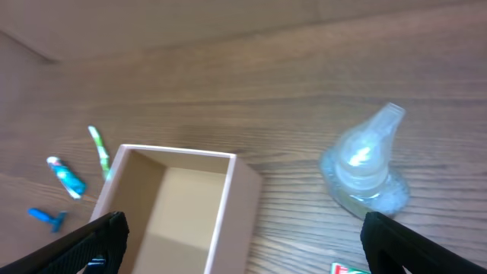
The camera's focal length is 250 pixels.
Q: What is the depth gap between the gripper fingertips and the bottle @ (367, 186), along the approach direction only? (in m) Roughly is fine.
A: 0.09
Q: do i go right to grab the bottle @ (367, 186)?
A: yes
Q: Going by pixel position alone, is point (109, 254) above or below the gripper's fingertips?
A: below
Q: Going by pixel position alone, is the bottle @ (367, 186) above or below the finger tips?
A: above
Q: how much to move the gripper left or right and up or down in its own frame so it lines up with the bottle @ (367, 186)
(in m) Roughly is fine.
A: right: 0.10 / down: 0.05
